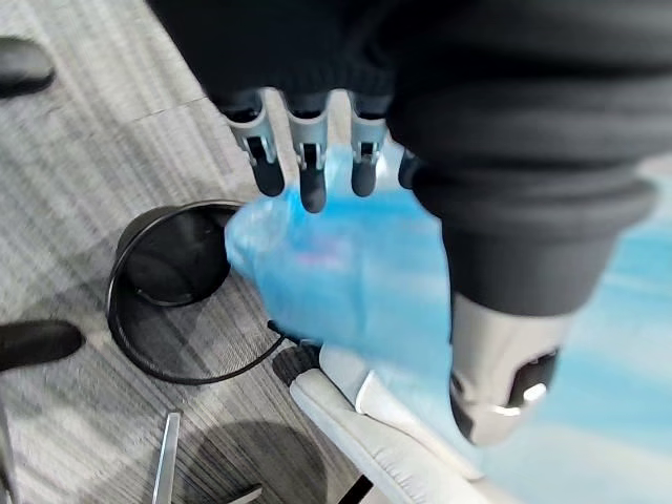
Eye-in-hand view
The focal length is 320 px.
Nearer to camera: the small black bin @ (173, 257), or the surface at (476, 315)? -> Closer: the surface at (476, 315)
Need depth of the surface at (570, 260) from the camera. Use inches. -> The depth is 2 inches.
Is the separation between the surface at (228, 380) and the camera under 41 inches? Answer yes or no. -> Yes
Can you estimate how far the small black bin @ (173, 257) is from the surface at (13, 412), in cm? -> 32 centimetres
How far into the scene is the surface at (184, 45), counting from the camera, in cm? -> Roughly 7 centimetres from the viewpoint.
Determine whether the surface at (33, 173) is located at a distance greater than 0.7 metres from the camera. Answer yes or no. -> No
